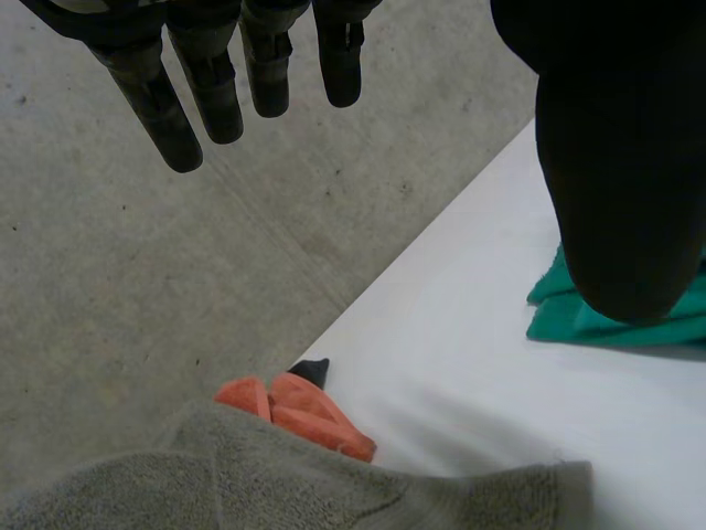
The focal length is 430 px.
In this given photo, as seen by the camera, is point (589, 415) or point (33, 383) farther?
point (33, 383)

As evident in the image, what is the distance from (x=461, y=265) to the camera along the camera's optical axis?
1.627ft

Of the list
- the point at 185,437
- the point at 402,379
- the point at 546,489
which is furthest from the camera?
the point at 402,379

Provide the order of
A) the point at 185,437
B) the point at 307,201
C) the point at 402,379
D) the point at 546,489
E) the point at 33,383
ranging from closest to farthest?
1. the point at 546,489
2. the point at 185,437
3. the point at 402,379
4. the point at 33,383
5. the point at 307,201

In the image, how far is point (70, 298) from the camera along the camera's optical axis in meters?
0.545

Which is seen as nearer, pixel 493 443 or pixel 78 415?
pixel 493 443

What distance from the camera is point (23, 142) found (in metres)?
0.532

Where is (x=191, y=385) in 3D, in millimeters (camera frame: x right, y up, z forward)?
(-224, -162, 595)

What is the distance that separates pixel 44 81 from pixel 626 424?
2.284 ft

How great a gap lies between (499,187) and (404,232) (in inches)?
6.67

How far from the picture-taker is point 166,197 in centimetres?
59.1

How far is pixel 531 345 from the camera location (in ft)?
0.989

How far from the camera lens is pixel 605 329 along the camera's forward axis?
26.3cm

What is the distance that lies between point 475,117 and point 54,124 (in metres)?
0.660

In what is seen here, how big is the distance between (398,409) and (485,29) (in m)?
0.757

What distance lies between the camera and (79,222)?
0.552 metres

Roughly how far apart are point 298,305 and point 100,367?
27.3cm

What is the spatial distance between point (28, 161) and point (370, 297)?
0.477m

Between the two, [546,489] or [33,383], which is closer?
[546,489]

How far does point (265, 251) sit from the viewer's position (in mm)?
640

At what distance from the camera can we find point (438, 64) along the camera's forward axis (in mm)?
765

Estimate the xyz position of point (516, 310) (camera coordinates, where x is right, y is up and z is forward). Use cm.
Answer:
(13.0, -3.4, 34.6)

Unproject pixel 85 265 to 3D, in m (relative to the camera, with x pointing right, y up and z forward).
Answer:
(-0.345, 0.004, 0.553)
